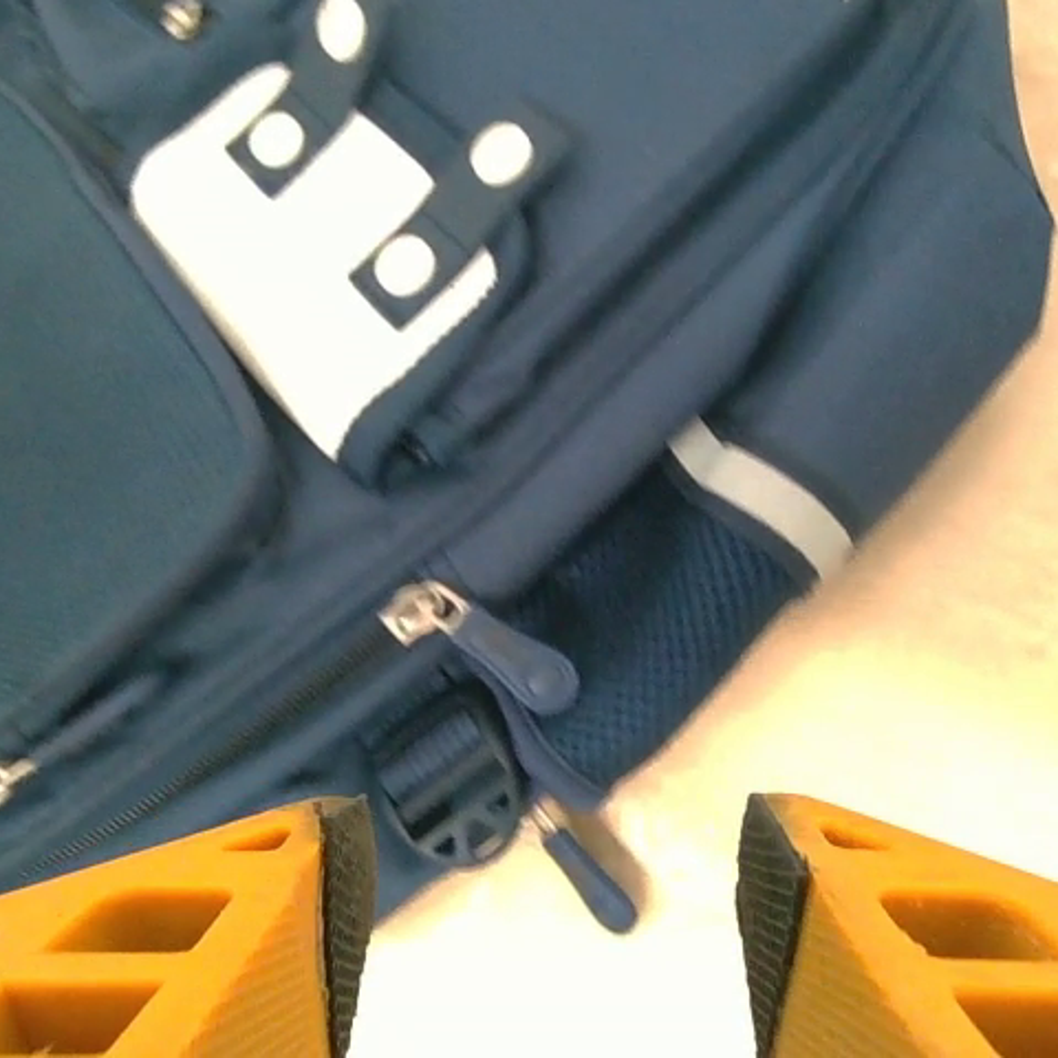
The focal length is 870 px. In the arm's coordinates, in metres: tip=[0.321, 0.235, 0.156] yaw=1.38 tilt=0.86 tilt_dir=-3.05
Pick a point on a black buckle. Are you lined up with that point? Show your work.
Black buckle: pixel (446, 783)
Going straight down, the gripper lands at: (725, 837)
Offset right in the picture: about -0.054 m
Offset up in the picture: about 0.011 m
Picture right, in the arm's axes = (cos(yaw), sin(yaw)) = (cos(1.38), sin(1.38)) = (0.190, 0.982)
Picture up, in the arm's axes = (-sin(yaw), cos(yaw)) = (-0.982, 0.190)
Move = offset right * picture right + offset up * picture up = -0.054 * (0.190, 0.982) + 0.011 * (-0.982, 0.190) = (-0.021, -0.051) m
Target = tip + move = (0.321, 0.235) + (-0.021, -0.051) = (0.300, 0.184) m
Distance to move = sqrt((-0.021)^2 + (-0.051)^2) = 0.055 m
Lined up (within 0.02 m)? 0.055 >= 0.02, so no
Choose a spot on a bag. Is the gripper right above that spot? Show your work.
Bag: pixel (47, 441)
Going straight down, the gripper lands at: (725, 837)
Offset right in the picture: about -0.150 m
Offset up in the picture: about 0.092 m
Picture right, in the arm's axes = (cos(yaw), sin(yaw)) = (cos(1.38), sin(1.38)) = (0.190, 0.982)
Picture up, in the arm's axes = (-sin(yaw), cos(yaw)) = (-0.982, 0.190)
Move = offset right * picture right + offset up * picture up = -0.150 * (0.190, 0.982) + 0.092 * (-0.982, 0.190) = (-0.119, -0.130) m
Target = tip + move = (0.321, 0.235) + (-0.119, -0.130) = (0.202, 0.105) m
Distance to move = sqrt((-0.119)^2 + (-0.130)^2) = 0.176 m
Lined up (within 0.02 m)? 0.176 >= 0.02, so no
